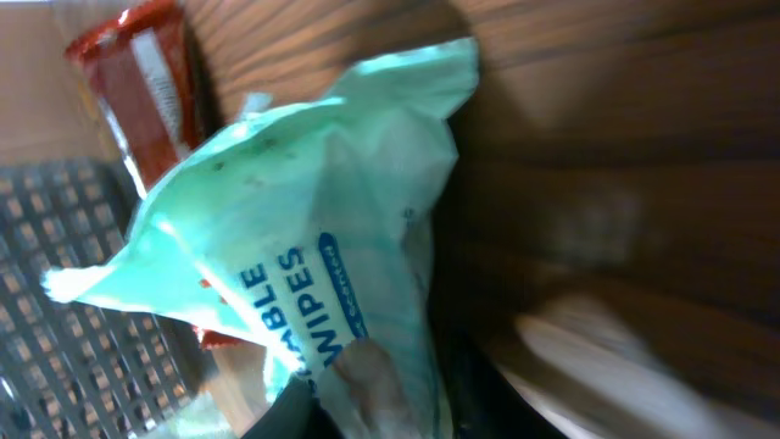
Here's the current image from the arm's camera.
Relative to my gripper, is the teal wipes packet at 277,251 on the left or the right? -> left
